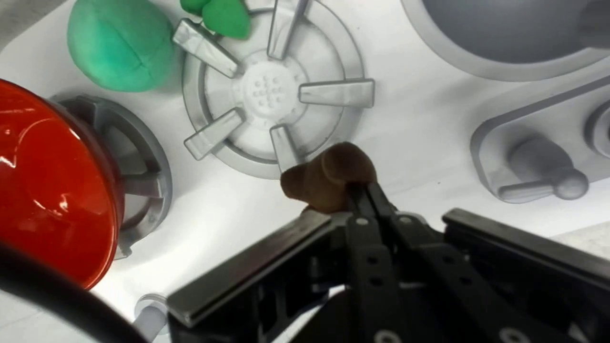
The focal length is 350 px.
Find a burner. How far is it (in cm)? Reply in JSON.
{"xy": [278, 91], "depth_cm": 24.6}
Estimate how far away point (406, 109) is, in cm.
24.2
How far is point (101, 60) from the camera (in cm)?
20.9
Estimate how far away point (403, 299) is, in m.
0.086
